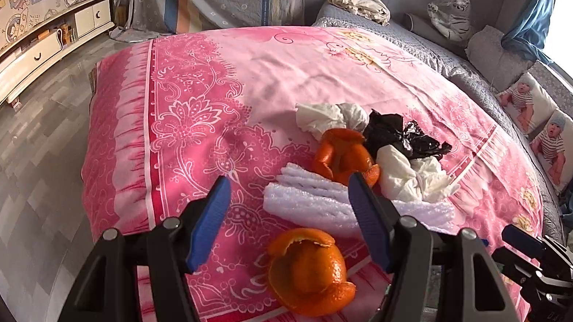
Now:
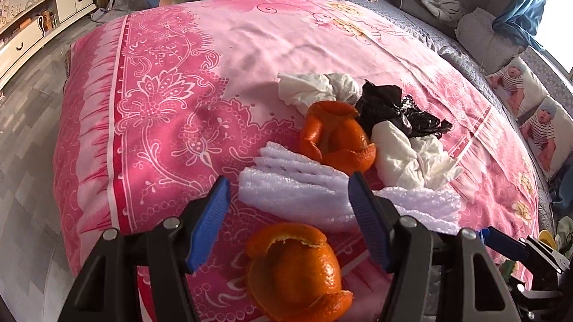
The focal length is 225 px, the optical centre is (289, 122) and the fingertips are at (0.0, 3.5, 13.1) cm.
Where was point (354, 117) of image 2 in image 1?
[361, 142]
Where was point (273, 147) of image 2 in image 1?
[292, 167]
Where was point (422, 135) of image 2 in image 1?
[423, 156]
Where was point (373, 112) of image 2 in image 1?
[377, 137]
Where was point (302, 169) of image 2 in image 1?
[316, 185]
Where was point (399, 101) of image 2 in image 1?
[401, 128]
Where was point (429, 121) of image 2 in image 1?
[429, 144]
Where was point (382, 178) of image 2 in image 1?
[384, 194]
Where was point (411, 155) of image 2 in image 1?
[410, 174]
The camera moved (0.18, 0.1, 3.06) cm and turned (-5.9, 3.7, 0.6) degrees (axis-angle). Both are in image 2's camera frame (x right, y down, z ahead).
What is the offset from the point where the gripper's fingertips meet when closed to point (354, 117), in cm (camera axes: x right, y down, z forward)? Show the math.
Same point in image 1: (361, 142)
Lens distortion: small
Without the rotation = (361, 142) rotated by (5.9, -3.7, -0.6) degrees = (345, 118)
Parallax in x = 345 - 354 = -9 px, too small to triangulate
Estimated depth ≈ 17.4 cm
Right of the camera ≈ 5.2 cm
Down from the camera ≈ -0.4 cm
From the fingertips = (right, down, depth) - fingertips = (5.2, -0.4, 17.4) - (0.0, 3.5, 13.1) = (5.2, -3.9, 4.3) cm
Would the fingertips close on that exact spot? no
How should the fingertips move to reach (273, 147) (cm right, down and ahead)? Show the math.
Same point in image 1: (292, 167)
Lens distortion: small
Without the rotation = (292, 167) rotated by (5.9, -3.7, -0.6) degrees = (278, 143)
Parallax in x = 278 - 273 = 5 px, too small to triangulate
Estimated depth ≈ 14.9 cm
Right of the camera = (x - centre x) · depth / focal length = (273 - 289) · 14.9 / 225 = -1.1 cm
Down from the camera = (y - centre y) · depth / focal length = (147 - 122) · 14.9 / 225 = 1.7 cm
From the fingertips = (right, down, depth) - fingertips = (-1.1, 1.7, 14.9) - (0.0, 3.5, 13.1) = (-1.1, -1.8, 1.8) cm
Would the fingertips close on that exact spot? no
